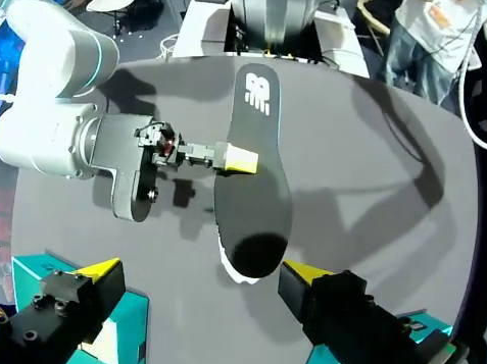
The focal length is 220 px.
Which is the more distant of the point at (313, 157) and the insole near (253, 205)?
=> The point at (313, 157).
Distance of the point at (136, 321) from the lens? Roughly is fine.
=> 34 cm.
Camera distance of the point at (368, 63)? Roughly is fine.
=> 130 cm.
distance from camera to the point at (186, 179)? Roughly is fine.
=> 45 cm.
what's the gap in depth from the point at (251, 227) to the point at (165, 48)
Roughly is fine.
=> 115 cm.
Distance of the point at (204, 215) from the lens? Roughly is fine.
=> 43 cm.
